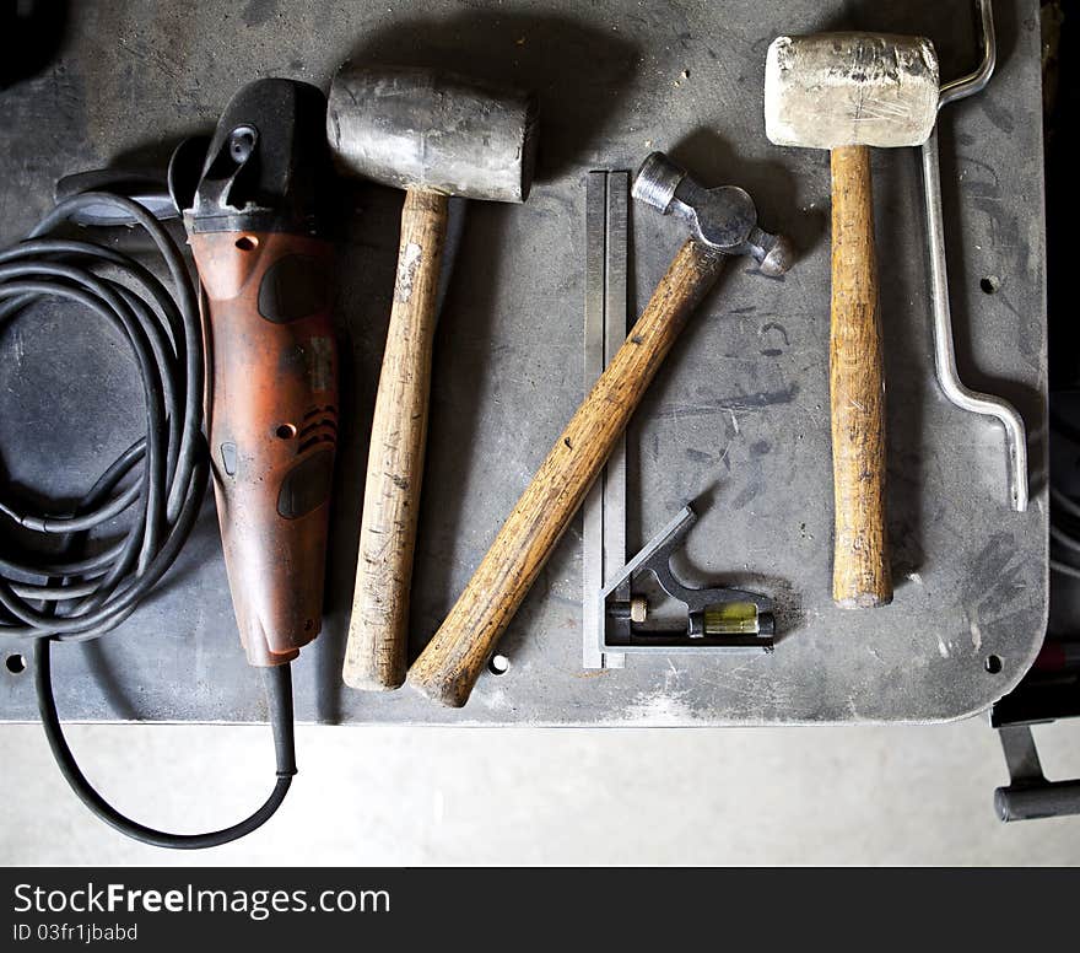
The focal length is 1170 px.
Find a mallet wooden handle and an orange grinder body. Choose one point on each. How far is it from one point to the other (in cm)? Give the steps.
Mallet wooden handle: at (397, 458), depth ≈ 68.9 cm
Orange grinder body: at (269, 360), depth ≈ 67.0 cm
Offset across the image ≈ 9.0 cm
Depth offset = 68.9 - 67.0 = 1.9 cm
Straight-line distance = √(offset across the image² + depth offset²) = √(9.0² + 1.9²) = 9.2 cm
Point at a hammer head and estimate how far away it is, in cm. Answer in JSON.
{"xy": [432, 133], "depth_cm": 67.5}
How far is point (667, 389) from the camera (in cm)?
72.7
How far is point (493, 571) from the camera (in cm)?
69.2
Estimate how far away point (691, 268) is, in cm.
70.6
